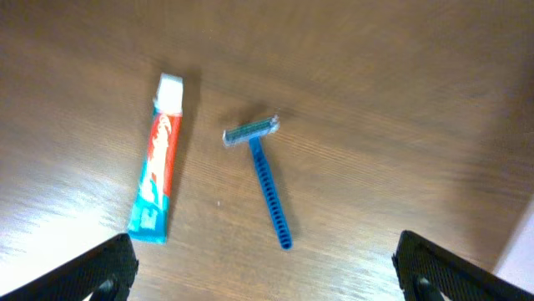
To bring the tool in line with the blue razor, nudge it left.
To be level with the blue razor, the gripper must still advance 0.130 m.
